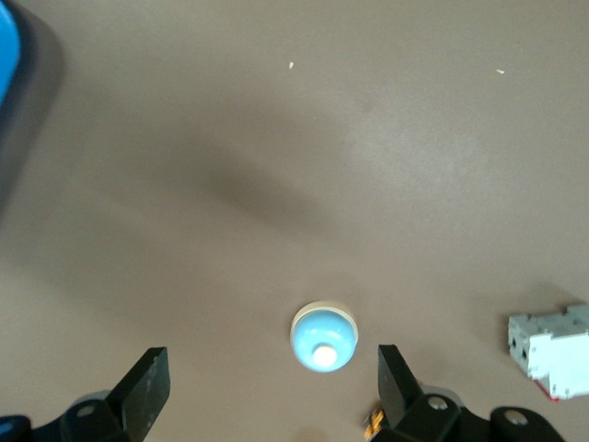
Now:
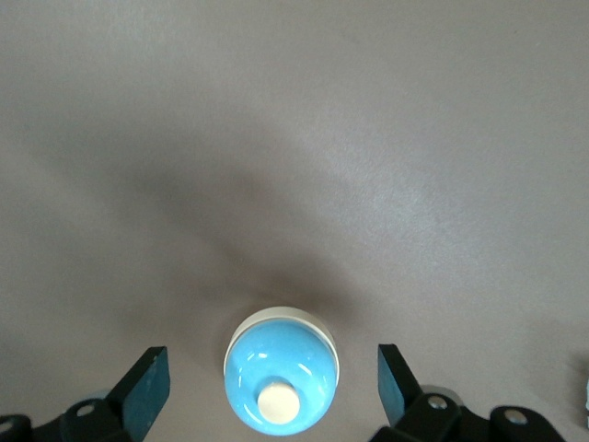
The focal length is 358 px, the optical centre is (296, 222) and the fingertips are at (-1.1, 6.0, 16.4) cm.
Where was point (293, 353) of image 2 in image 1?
[330, 328]
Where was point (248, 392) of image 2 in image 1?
[308, 351]
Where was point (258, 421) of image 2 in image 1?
[313, 366]
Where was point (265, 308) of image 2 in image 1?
[310, 303]
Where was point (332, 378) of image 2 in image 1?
[353, 339]
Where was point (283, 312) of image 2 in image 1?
[322, 304]
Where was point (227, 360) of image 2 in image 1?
[293, 335]
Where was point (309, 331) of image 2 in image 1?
[338, 314]
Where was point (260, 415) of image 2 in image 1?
[315, 363]
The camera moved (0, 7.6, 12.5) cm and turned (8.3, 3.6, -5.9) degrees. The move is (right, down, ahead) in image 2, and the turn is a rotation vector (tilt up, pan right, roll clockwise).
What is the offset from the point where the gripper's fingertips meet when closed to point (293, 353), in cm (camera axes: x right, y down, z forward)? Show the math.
In image 1: (330, 328)
Lens distortion: small
With the camera's turn undone = (330, 328) rotated by (-8.3, -3.6, 5.9) degrees = (294, 389)
Disparity in y = 389 − 353 = 36 px
Pixels from centre = 389 − 222 = 167 px
Depth = (focal length × move down − pixels from centre × move ahead) ÷ disparity = (358 × 7.6 − 167 × 12.5) ÷ 36 = (2720.8 − 2087.5) ÷ 36 = 633.3 ÷ 36 = 17.6 cm
Right of the camera = (x − centre x) × depth ÷ focal length = (293 − 296) × 17.6 ÷ 358 = -0.1 cm
Down from the camera = (y − centre y) × depth ÷ focal length = (353 − 222) × 17.6 ÷ 358 = 6.4 cm
From the fingertips = (right, down, depth) − fingertips = (-0.1, 6.4, 17.6) − (-1.1, 6.0, 16.4) = (1.0, 0.4, 1.2) cm
Is that point where the fingertips would close? maybe
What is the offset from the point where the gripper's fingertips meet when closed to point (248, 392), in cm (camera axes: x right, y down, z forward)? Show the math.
In image 1: (308, 351)
Lens distortion: small
With the camera's turn undone = (308, 351) rotated by (-8.3, -3.6, 5.9) degrees = (269, 413)
Disparity in x = 269 − 248 = 21 px
Pixels from centre = 269 − 296 = -27 px
Depth = (focal length × move right − pixels from centre × move ahead) ÷ disparity = (358 × 0 − (-27) × 12.5) ÷ 21 = (0 − (-337.5)) ÷ 21 = 337.5 ÷ 21 = 16.1 cm
Right of the camera = (x − centre x) × depth ÷ focal length = (248 − 296) × 16.1 ÷ 358 = -2.2 cm
Down from the camera = (y − centre y) × depth ÷ focal length = (392 − 222) × 16.1 ÷ 358 = 7.6 cm
From the fingertips = (right, down, depth) − fingertips = (-2.2, 7.6, 16.1) − (-1.1, 6.0, 16.4) = (-1.1, 1.6, -0.3) cm
Is that point where the fingertips would close? maybe
